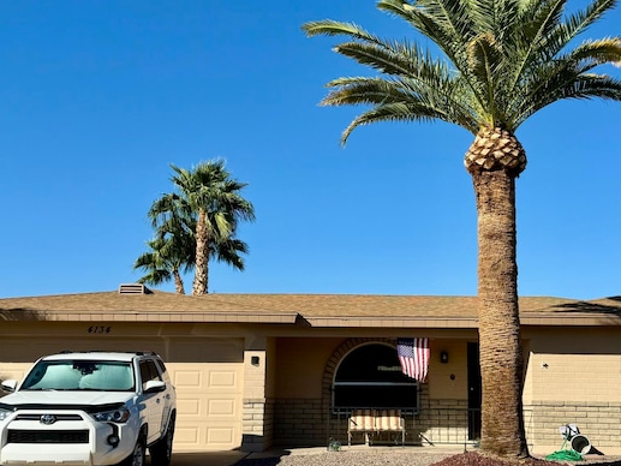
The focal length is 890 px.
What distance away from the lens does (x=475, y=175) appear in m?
15.1

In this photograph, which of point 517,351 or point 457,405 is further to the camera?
point 457,405

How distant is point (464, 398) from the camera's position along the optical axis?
19.4 m

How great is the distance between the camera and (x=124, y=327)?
18.8 meters

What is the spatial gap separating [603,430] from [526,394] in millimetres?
1696

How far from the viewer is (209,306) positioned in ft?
64.8

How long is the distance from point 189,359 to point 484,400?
6.91 m

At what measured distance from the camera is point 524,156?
585 inches

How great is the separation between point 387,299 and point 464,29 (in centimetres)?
893

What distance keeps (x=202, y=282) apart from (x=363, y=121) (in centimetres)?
1753

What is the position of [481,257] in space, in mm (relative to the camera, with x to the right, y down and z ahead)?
(2893, 417, 14829)

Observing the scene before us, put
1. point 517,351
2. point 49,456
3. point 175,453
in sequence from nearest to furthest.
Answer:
point 49,456 < point 517,351 < point 175,453

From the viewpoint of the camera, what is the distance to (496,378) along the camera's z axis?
47.1 ft

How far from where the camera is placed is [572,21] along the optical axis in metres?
14.9

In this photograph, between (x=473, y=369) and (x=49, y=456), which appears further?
(x=473, y=369)

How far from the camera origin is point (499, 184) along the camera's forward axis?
14.8 meters

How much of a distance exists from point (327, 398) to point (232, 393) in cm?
213

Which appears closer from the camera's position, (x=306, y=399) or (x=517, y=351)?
(x=517, y=351)

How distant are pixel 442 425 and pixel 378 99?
7485 mm

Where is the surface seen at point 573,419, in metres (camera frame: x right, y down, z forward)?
(5.40, 3.83, 17.81)

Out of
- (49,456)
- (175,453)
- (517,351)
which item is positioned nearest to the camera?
(49,456)

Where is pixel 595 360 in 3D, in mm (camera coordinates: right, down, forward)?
(5924, 2664, 18036)

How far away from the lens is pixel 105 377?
1274 centimetres
